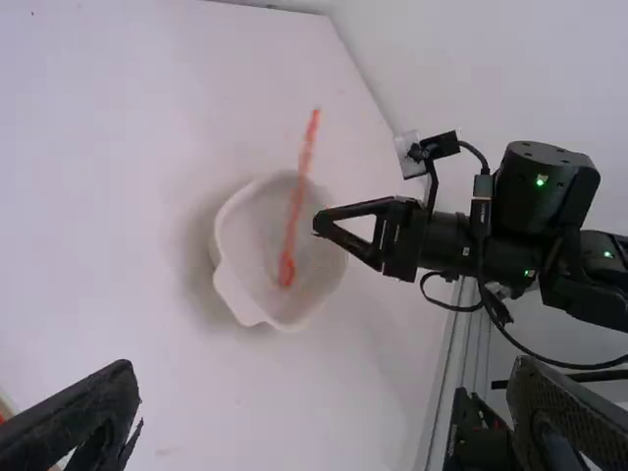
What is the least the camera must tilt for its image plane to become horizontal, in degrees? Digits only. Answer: 55
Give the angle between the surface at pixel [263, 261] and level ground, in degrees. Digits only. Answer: 0
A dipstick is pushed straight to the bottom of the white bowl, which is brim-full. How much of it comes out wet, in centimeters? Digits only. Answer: 4.0
